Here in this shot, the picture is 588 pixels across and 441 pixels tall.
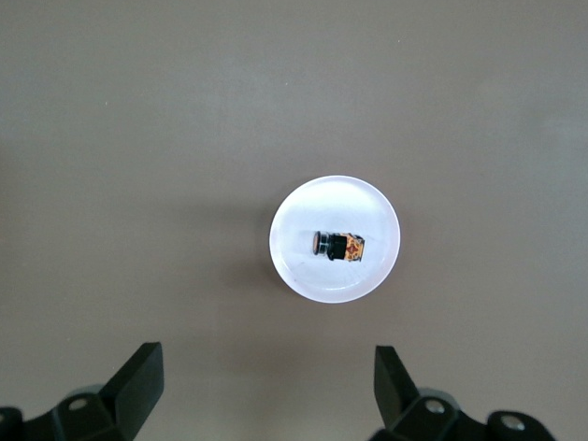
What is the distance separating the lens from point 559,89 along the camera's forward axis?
50.3 centimetres

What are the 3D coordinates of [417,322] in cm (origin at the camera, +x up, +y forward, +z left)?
(-15.9, 55.9, -19.2)

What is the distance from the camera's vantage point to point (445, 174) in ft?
1.701

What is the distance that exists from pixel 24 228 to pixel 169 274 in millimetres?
210

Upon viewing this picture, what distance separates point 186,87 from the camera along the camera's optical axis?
483 mm

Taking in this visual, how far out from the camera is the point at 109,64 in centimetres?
47.4

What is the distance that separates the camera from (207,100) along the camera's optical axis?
0.487 m

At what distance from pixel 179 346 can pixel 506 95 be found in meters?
0.599

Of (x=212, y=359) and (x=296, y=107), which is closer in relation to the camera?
(x=296, y=107)

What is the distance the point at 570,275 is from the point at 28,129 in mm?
817

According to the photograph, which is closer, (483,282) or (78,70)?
(78,70)

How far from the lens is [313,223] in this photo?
1.705 feet

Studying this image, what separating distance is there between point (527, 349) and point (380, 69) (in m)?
0.495

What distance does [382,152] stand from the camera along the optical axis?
510mm

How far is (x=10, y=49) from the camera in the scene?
466 millimetres

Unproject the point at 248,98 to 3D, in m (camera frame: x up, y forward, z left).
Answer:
(0.165, 0.489, 0.062)

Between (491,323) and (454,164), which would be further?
(491,323)

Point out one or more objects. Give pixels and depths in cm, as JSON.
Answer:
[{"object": "switch", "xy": [337, 246], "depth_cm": 49.7}, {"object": "plate", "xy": [303, 278], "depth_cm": 53.4}]
